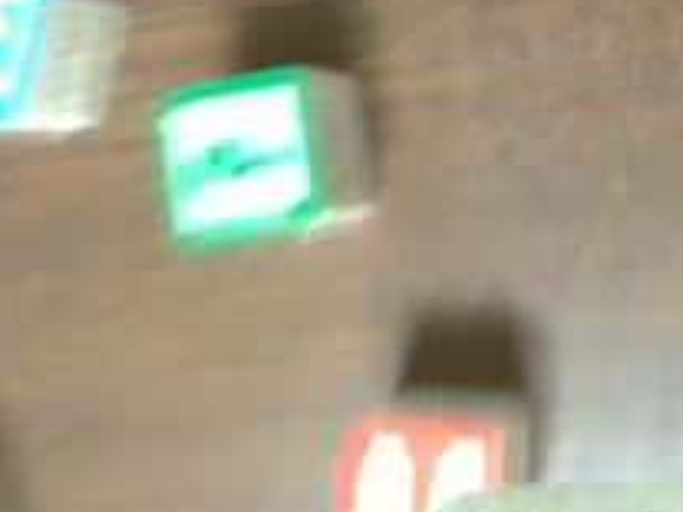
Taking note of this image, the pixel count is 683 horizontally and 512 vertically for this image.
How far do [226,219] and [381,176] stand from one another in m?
0.038

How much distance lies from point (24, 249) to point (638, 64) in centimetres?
14.8

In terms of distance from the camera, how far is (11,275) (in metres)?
0.271

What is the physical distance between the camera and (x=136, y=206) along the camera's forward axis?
0.258m

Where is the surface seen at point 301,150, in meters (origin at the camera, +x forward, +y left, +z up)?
(0.210, 0.006, 0.020)

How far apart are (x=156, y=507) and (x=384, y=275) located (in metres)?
0.078

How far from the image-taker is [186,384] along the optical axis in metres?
0.257

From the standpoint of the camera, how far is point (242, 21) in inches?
9.62

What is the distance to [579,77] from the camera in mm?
219

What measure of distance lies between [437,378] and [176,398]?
0.204ft

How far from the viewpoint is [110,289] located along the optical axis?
0.262 metres

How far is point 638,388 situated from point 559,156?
52 mm

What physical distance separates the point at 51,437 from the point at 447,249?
10.6 cm

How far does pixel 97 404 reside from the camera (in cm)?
26.6

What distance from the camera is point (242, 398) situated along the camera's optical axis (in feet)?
0.828

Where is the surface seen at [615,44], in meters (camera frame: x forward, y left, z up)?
(0.215, -0.057, 0.044)

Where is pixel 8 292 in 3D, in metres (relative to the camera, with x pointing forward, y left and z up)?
(0.271, 0.075, -0.008)

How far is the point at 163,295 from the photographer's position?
25.7 centimetres
